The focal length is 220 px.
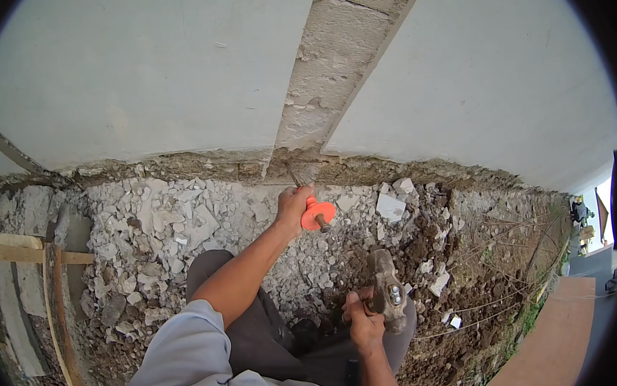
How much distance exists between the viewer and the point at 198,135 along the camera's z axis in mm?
365

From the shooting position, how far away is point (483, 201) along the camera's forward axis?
0.96m

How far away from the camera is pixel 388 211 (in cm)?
74.6

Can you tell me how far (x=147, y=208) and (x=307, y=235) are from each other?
0.52 m

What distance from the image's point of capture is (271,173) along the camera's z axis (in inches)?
26.96

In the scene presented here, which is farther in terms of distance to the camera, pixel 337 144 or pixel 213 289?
pixel 337 144

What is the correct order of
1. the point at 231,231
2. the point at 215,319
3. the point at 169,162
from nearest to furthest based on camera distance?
the point at 215,319 → the point at 169,162 → the point at 231,231

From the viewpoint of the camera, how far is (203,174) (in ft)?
1.79

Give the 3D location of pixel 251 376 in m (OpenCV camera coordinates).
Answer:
(-0.073, 0.252, 0.215)

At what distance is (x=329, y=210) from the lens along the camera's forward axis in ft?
1.53

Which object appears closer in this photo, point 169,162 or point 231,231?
point 169,162

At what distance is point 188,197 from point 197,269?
20.7cm

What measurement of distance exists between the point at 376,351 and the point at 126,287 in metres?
0.62

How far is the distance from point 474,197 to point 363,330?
105.2 cm

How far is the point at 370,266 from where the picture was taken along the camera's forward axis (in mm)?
265

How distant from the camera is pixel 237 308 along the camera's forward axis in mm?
348

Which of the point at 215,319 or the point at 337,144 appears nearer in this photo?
the point at 215,319

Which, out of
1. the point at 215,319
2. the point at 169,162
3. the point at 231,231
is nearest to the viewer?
the point at 215,319

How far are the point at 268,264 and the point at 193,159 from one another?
29.2 centimetres

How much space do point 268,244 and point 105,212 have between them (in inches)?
20.93

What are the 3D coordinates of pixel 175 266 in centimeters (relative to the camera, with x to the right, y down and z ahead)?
(-35.0, 19.4, 48.1)

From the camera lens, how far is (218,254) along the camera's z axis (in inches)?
17.24

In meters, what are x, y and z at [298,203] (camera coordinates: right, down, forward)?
(-0.020, 0.021, 0.453)
